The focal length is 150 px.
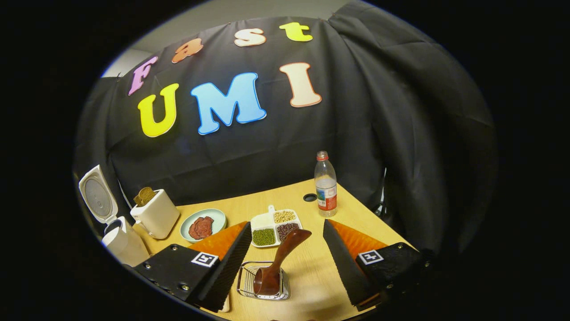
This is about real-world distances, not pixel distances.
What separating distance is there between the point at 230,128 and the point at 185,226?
0.526 m

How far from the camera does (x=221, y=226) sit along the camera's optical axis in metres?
0.401

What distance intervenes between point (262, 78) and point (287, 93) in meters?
0.152

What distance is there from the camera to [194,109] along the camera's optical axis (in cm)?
56.1

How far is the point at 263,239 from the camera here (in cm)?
33.3

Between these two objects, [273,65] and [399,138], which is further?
[273,65]

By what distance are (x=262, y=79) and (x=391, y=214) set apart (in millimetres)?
994

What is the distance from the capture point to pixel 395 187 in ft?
1.677

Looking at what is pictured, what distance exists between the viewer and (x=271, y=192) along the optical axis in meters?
0.592

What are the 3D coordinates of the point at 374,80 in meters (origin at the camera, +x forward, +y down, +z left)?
(0.483, -0.459, -0.434)

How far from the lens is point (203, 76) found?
52.0 cm

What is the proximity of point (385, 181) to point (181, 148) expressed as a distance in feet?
3.462

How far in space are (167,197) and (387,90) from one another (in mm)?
1111

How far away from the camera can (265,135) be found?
2.151 feet

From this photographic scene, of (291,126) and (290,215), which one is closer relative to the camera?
(290,215)

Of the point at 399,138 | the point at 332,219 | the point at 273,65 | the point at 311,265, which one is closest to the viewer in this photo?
the point at 311,265

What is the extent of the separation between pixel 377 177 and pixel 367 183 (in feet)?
0.212

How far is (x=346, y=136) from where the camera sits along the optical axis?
2.129 ft

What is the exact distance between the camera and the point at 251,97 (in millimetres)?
600

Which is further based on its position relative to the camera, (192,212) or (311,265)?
(192,212)

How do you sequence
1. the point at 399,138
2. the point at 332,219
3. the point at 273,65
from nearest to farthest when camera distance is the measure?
the point at 332,219
the point at 399,138
the point at 273,65

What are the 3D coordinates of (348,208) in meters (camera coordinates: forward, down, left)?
(0.397, 0.160, -0.195)

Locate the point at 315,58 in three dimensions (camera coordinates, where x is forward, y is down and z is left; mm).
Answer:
(571, -651, -161)
